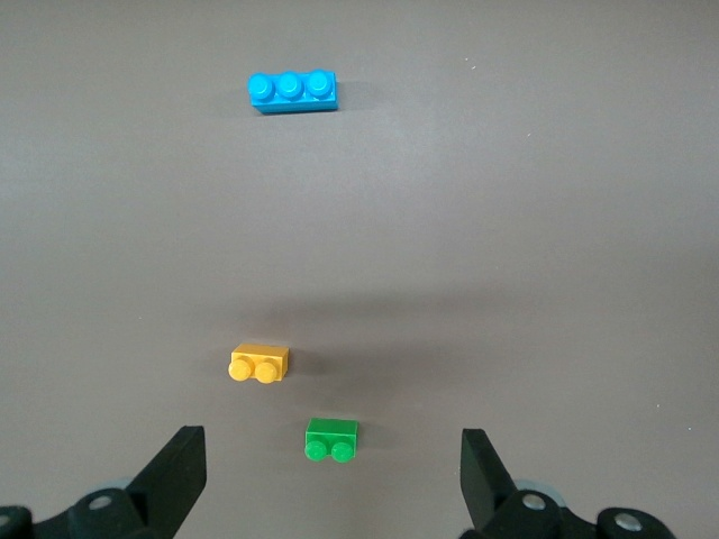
The yellow block has a width of 6.5 centimeters.
The physical width of the small green brick seen at (328, 437) comes out to 6.2 centimeters.
In the real scene, the blue three-stud brick seen at (288, 92) and the yellow block seen at (261, 362) are separated by 30.5 centimeters, point to point.
Looking through the camera, the blue three-stud brick seen at (288, 92) is about 46.0 centimeters away.
Judging from the image, the blue three-stud brick seen at (288, 92) is about 9.2 centimeters long.
